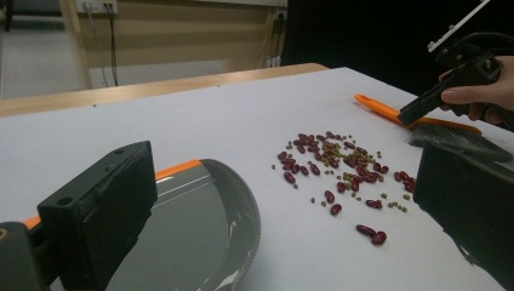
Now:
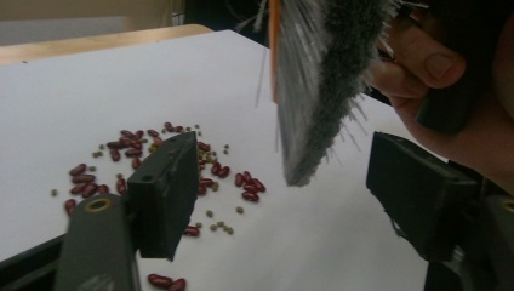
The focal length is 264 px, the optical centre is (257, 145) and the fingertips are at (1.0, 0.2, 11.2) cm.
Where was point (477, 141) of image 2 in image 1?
out of view
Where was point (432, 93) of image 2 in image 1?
out of view
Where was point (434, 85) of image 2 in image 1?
out of view
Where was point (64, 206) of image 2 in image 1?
[284, 176]
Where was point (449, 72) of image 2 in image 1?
out of view
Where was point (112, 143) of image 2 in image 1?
[296, 141]
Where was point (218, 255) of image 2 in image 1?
[401, 223]
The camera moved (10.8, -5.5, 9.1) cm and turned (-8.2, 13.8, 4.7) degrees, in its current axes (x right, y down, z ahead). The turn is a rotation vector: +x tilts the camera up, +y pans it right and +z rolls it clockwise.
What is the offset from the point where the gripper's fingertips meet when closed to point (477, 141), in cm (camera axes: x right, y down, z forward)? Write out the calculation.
Match in image 1: out of view, so can't triangulate
Estimated depth ≈ 13.8 cm
Right of the camera = (x − centre x) × depth ÷ focal length = (477 − 257) × 13.8 ÷ 264 = 11.5 cm
Down from the camera = (y − centre y) × depth ÷ focal length = (141 − 145) × 13.8 ÷ 264 = -0.2 cm
Offset = (right, down, depth) − fingertips = (11.5, -0.2, 13.8) − (1.0, 0.2, 11.2) = (10.5, -0.4, 2.6) cm
If I closed now, would that point be between the fingertips? no
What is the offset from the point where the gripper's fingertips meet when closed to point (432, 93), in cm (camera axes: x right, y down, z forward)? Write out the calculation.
Match in image 1: out of view, so can't triangulate
Estimated depth ≈ 13.7 cm
Right of the camera = (x − centre x) × depth ÷ focal length = (432 − 257) × 13.7 ÷ 264 = 9.1 cm
Down from the camera = (y − centre y) × depth ÷ focal length = (93 − 145) × 13.7 ÷ 264 = -2.7 cm
Offset = (right, down, depth) − fingertips = (9.1, -2.7, 13.7) − (1.0, 0.2, 11.2) = (8.1, -2.9, 2.5) cm
If I closed now, would that point be between the fingertips? no
